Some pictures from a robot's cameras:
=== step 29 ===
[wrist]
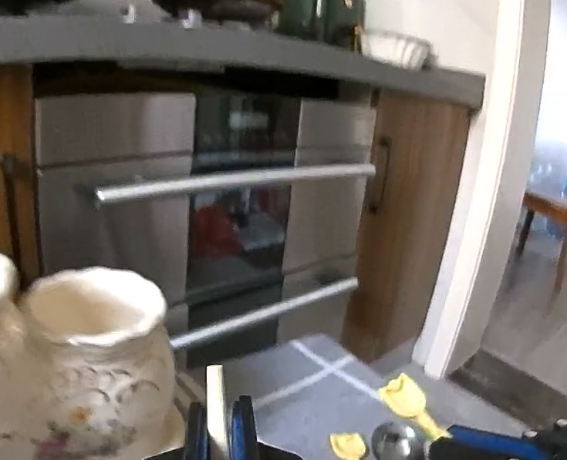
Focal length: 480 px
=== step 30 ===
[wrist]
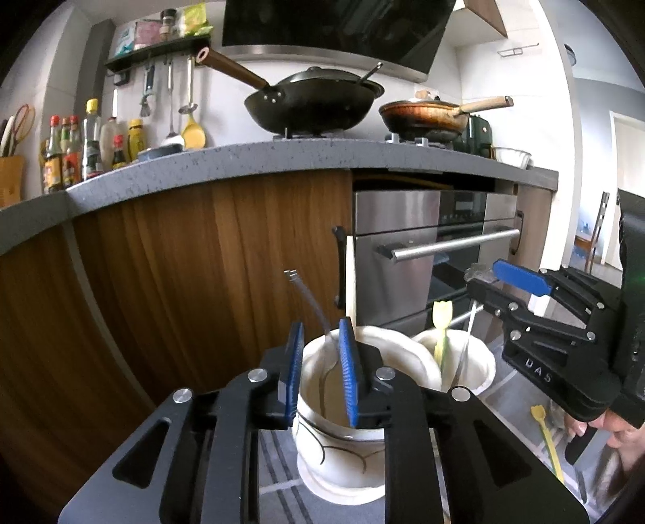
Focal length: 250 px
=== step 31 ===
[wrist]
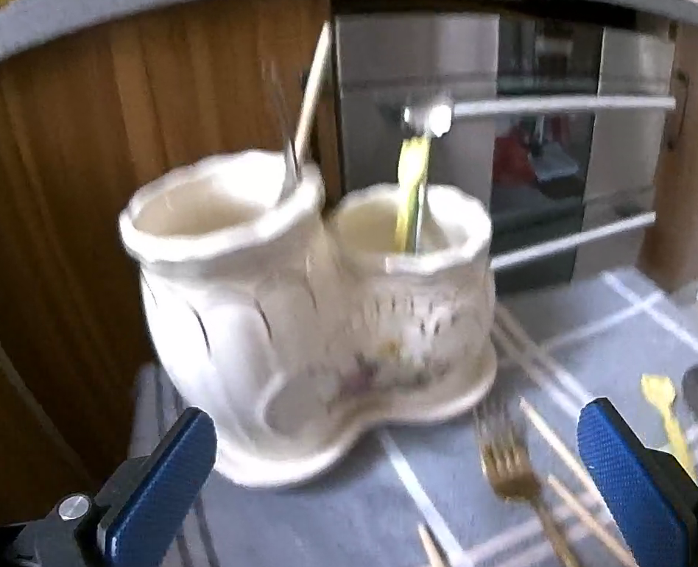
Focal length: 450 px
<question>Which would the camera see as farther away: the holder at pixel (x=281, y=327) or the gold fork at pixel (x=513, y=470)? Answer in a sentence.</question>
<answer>The gold fork is further.</answer>
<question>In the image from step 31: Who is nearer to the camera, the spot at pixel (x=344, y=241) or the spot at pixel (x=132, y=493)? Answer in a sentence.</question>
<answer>That would be the spot at pixel (x=132, y=493).</answer>
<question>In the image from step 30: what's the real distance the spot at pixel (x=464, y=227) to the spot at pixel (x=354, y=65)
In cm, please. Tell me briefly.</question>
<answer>Best guess: 80.5 cm.</answer>
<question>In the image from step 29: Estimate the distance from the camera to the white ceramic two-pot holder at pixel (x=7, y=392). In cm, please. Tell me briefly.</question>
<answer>Maybe 17.1 cm.</answer>
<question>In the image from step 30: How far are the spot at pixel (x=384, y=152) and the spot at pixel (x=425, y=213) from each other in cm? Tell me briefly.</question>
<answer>Close to 17.2 cm.</answer>
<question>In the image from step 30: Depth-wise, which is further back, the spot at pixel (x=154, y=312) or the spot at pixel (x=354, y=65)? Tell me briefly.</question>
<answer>Probably the spot at pixel (x=354, y=65).</answer>
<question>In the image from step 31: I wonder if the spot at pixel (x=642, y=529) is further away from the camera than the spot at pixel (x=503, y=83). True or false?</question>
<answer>false</answer>
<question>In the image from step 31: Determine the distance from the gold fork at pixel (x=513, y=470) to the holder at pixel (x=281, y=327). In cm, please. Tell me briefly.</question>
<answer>Straight line: 15.6 cm.</answer>
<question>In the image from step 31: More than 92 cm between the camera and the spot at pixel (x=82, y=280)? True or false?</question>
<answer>false</answer>
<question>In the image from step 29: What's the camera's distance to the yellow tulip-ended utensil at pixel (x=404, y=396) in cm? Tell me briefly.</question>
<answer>Roughly 24.6 cm from the viewpoint.</answer>
